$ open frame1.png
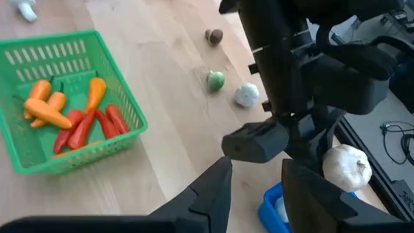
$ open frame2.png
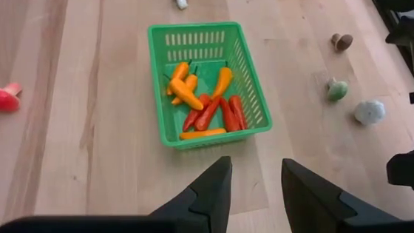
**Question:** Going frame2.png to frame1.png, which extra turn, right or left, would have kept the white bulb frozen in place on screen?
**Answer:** left

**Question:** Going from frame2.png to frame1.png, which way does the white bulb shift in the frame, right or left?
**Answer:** left

